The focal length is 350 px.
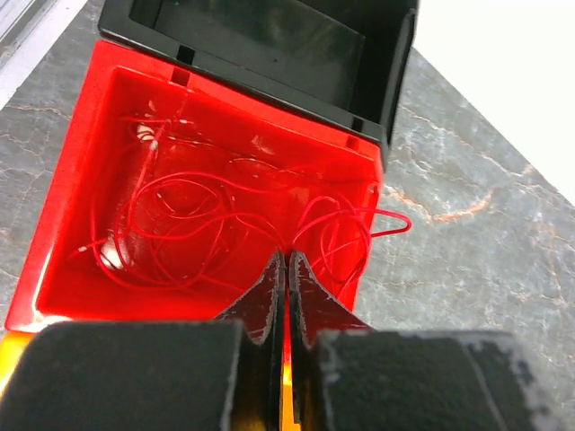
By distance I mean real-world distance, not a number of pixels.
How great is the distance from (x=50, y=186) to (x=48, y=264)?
3.0 cm

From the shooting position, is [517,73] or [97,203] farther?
[517,73]

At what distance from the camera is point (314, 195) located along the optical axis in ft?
0.840

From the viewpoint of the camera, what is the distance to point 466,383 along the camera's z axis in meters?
0.030

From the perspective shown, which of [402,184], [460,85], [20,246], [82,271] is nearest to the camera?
[82,271]

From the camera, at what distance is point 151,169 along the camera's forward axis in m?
0.215

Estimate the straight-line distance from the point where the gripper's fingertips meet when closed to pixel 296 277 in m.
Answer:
0.035

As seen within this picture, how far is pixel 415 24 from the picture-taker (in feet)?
0.791

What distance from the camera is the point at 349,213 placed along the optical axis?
8.98 inches

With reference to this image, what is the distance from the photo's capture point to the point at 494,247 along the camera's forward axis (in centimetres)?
33.3

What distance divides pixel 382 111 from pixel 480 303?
213 mm

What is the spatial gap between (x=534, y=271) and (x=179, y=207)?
35.0 cm

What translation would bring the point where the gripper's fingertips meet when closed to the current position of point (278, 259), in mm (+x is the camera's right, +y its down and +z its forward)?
(-3, -3, -10)

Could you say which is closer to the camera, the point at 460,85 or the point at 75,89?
the point at 75,89

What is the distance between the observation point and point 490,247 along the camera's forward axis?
33.1 centimetres

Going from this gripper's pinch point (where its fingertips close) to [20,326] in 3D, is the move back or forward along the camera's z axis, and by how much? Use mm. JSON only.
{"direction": "back", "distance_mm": 19}

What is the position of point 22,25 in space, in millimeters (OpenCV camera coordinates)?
(-157, -111, 203)

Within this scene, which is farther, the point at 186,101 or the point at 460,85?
the point at 460,85

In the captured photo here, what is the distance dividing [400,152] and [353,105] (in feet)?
0.195

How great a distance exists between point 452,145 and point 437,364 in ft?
1.045

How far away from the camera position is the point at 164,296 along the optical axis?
19.8 cm

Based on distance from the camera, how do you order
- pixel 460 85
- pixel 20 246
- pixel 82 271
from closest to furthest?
pixel 82 271
pixel 20 246
pixel 460 85

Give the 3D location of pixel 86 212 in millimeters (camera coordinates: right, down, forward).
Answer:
(-91, -2, 153)

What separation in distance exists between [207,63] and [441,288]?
26.4 centimetres

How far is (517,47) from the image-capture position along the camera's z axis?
0.928 ft

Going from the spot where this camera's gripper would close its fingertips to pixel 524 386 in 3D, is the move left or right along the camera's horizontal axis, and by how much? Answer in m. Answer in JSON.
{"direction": "right", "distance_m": 0.022}

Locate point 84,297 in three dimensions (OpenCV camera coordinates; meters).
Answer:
(-0.090, 0.035, 0.150)
